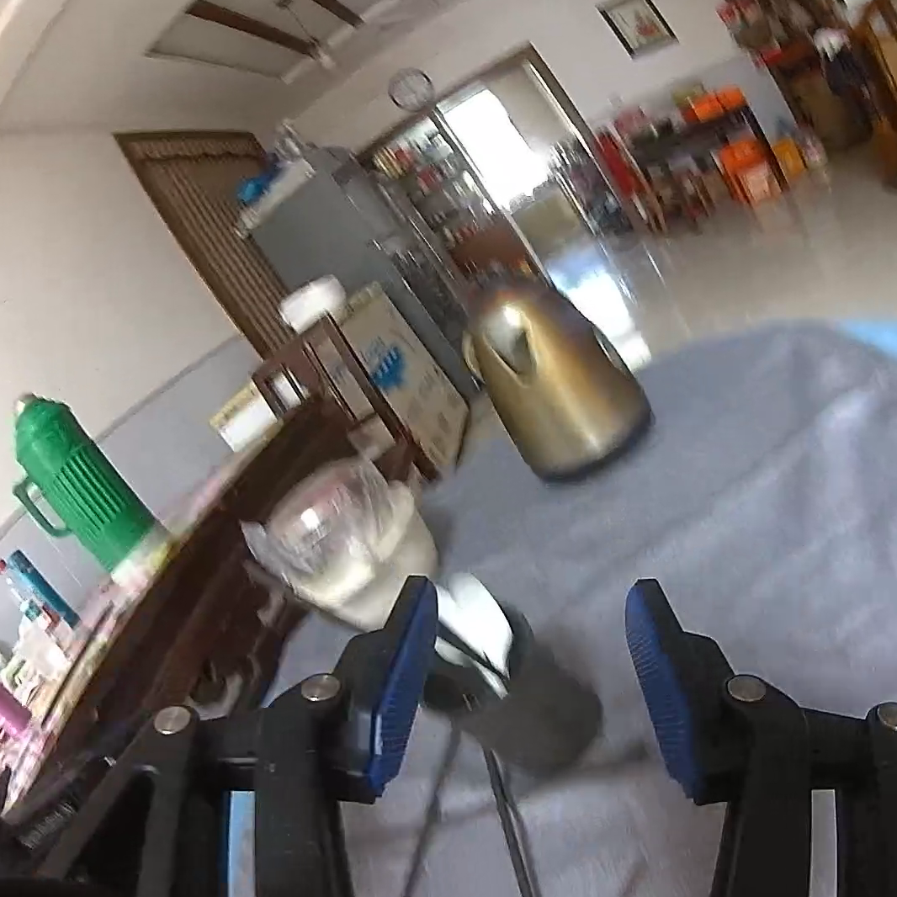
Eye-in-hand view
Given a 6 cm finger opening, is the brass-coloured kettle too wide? Yes
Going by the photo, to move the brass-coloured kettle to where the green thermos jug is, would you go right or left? left
